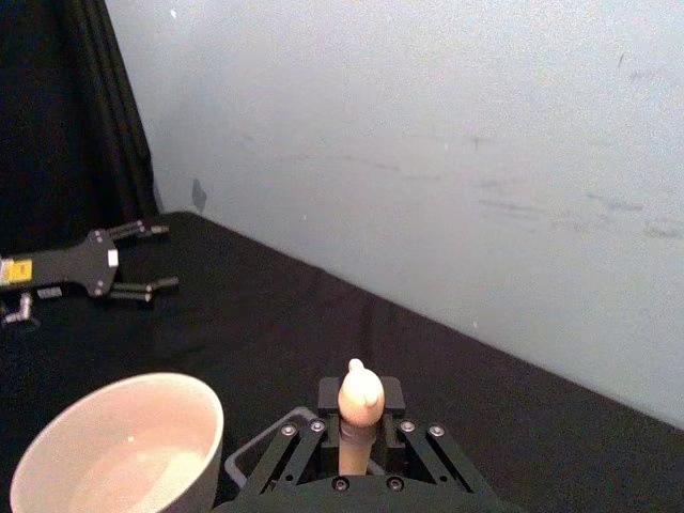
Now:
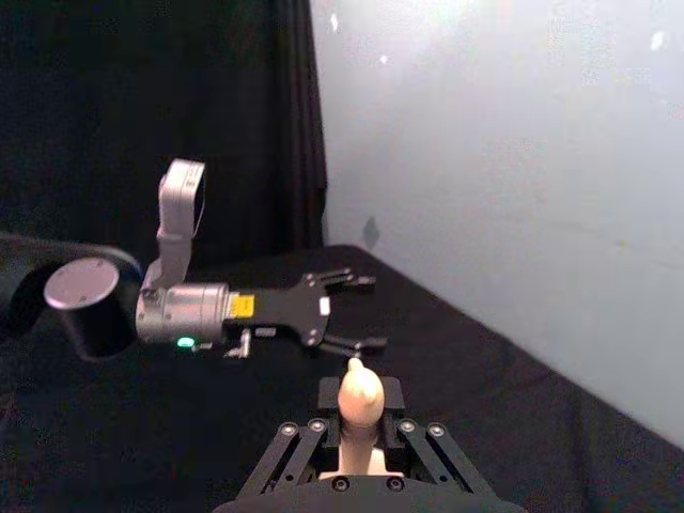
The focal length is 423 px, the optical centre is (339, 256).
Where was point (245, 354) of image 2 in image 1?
[25, 316]
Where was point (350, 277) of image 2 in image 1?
[142, 229]
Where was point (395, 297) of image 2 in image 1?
[224, 251]
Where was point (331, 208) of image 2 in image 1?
[159, 177]
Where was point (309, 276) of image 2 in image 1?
[96, 233]
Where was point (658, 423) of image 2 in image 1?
[430, 309]
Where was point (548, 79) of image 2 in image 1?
[308, 24]
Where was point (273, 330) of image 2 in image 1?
[57, 289]
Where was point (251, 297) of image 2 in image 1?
[28, 261]
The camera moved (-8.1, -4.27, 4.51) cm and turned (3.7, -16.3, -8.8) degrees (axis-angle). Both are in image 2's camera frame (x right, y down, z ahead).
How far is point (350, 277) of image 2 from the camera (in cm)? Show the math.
In image 1: (142, 229)
Lens distortion: small
Without the rotation = (142, 229) rotated by (-3.7, 16.3, 8.8) degrees = (278, 239)
Disparity in x = 278 - 350 = -72 px
Pixels from centre = 278 - 339 = -61 px
Depth = (focal length · move right - pixels from centre · move ahead) / disparity = (423 · (-8.1) - (-61) · 4.51) / (-72) = (-3426.3 - (-275.11)) / (-72) = -3151.19 / (-72) = 43.8 cm
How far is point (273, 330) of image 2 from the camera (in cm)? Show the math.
In image 1: (57, 289)
Lens distortion: small
Without the rotation = (57, 289) rotated by (-3.7, 16.3, 8.8) degrees = (202, 281)
Disparity in x = 202 - 273 = -71 px
Pixels from centre = 202 - 339 = -137 px
Depth = (focal length · move right - pixels from centre · move ahead) / disparity = (423 · (-8.1) - (-137) · 4.51) / (-71) = (-3426.3 - (-617.87)) / (-71) = -2808.43 / (-71) = 39.6 cm
